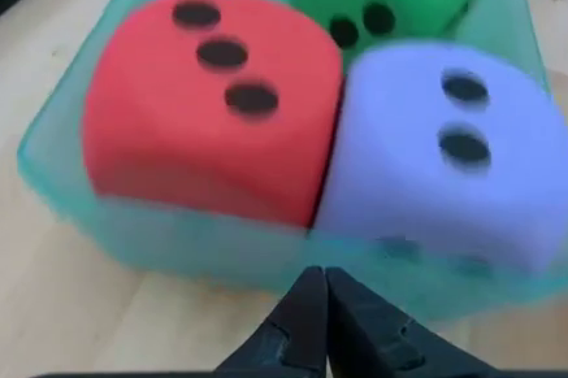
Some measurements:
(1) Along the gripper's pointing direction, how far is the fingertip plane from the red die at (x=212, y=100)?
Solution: About 3.6 cm along the axis.
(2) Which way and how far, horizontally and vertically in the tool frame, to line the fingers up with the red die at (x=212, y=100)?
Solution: It's 3.2 cm left and 4.2 cm up.
